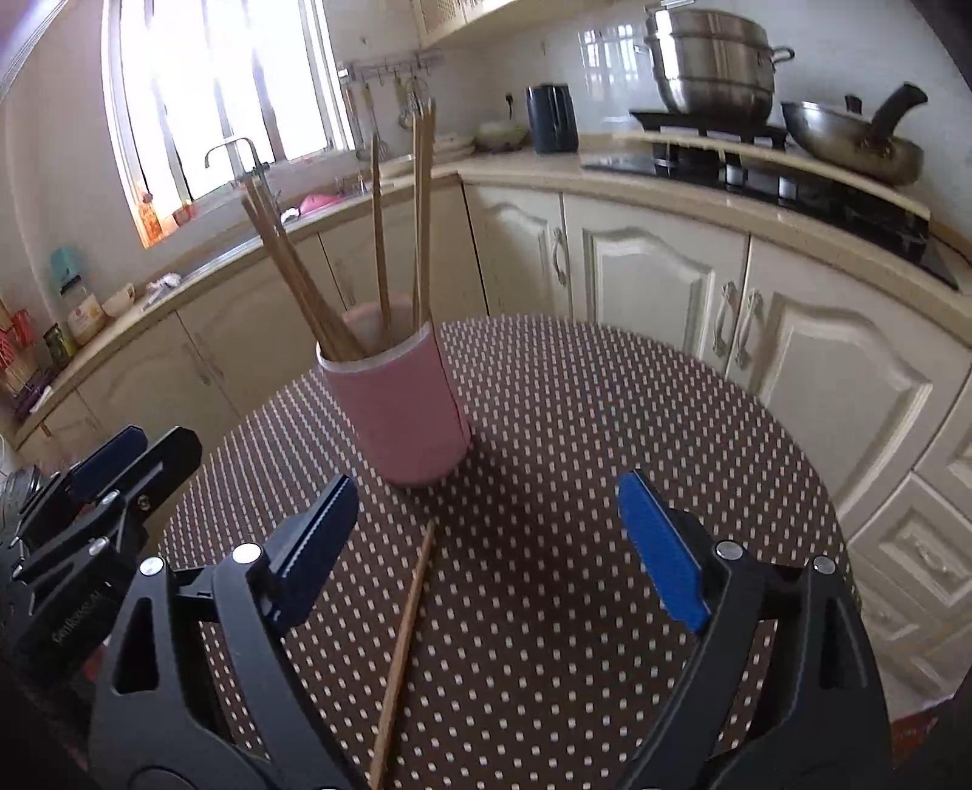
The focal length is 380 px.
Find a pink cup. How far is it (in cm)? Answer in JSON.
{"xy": [400, 401], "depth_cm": 22.3}
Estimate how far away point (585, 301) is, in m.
0.84
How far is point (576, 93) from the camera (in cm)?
111.3
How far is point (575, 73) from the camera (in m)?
1.05
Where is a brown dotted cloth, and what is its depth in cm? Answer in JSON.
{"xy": [548, 657], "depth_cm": 15.8}
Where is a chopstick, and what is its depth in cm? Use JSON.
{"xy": [396, 676], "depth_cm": 15.2}
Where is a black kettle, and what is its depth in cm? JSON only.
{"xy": [548, 103], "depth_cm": 88.7}
